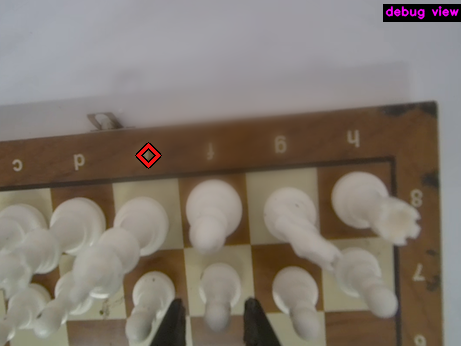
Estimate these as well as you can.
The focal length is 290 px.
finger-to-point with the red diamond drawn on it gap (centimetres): 5.6
